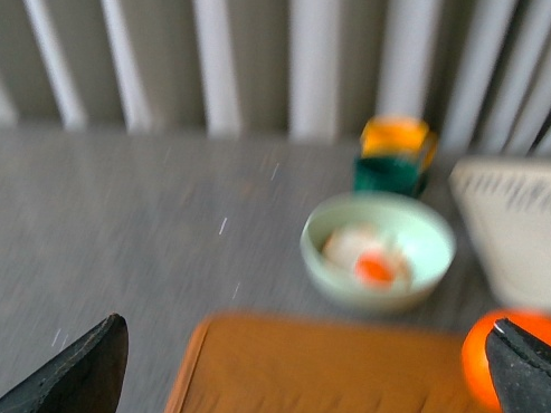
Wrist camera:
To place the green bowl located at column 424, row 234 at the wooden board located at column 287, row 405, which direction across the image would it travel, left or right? left
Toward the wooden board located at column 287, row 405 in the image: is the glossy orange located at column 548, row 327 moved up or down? down
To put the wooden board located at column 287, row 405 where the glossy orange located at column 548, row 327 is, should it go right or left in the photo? right
